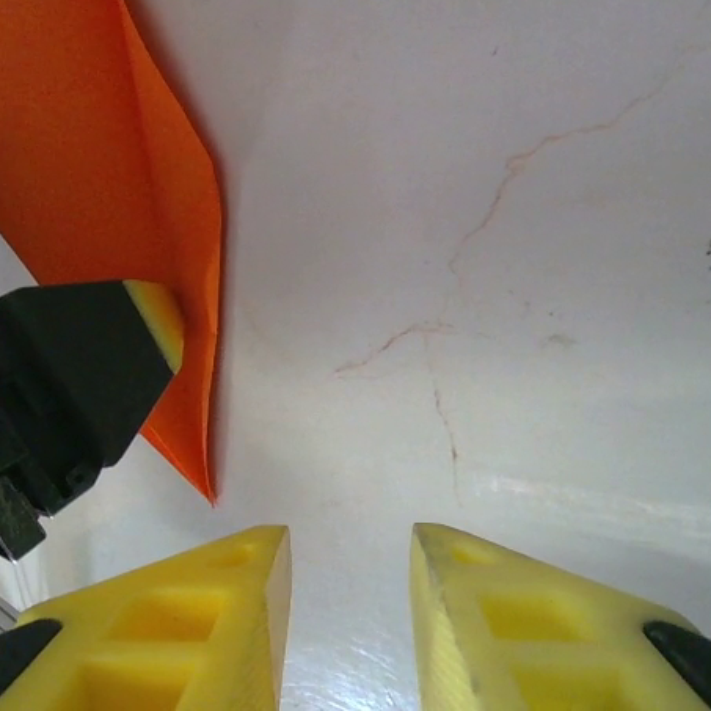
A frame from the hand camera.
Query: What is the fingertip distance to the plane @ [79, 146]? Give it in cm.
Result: around 18 cm
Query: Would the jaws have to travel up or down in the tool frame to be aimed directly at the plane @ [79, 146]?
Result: up
